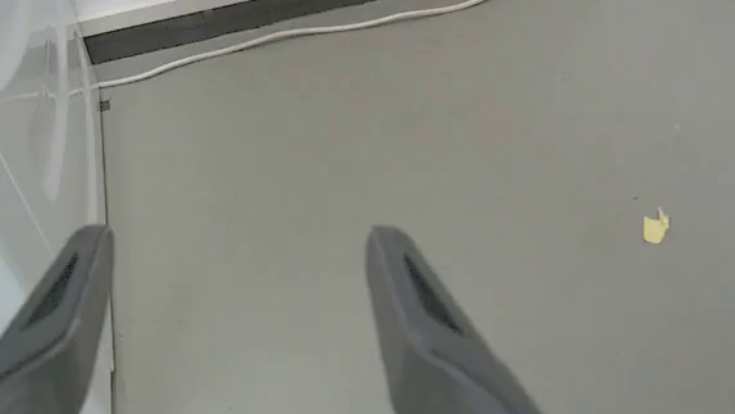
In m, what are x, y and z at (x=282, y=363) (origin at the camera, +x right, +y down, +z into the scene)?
(-0.070, 0.130, 0.518)

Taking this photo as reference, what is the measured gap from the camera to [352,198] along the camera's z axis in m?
0.64

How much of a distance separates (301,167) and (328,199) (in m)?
0.06

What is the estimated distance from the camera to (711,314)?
0.57 m

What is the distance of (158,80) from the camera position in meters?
0.78

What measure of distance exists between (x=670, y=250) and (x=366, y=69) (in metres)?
0.37

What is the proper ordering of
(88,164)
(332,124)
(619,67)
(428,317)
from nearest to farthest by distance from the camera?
1. (428,317)
2. (88,164)
3. (332,124)
4. (619,67)

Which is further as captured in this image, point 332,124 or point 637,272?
point 332,124

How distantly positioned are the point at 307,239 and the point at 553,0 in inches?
19.66

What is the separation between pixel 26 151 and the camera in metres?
0.36

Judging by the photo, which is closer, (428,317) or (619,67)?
(428,317)

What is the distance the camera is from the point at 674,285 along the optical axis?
58.8cm

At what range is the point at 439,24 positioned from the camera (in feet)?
2.77

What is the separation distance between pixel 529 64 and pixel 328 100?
0.24 m

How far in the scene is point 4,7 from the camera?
0.38 m

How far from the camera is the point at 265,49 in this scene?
81.5 centimetres

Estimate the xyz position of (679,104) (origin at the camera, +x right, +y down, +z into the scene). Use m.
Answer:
(0.323, -0.109, 0.745)

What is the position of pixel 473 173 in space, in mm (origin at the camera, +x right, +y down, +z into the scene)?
(102, -34, 669)

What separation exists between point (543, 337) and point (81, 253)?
499mm

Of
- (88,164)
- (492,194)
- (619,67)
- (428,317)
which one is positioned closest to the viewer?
(428,317)

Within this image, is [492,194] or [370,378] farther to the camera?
[492,194]

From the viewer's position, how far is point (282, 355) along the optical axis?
523 mm

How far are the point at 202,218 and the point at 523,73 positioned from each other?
1.341 feet
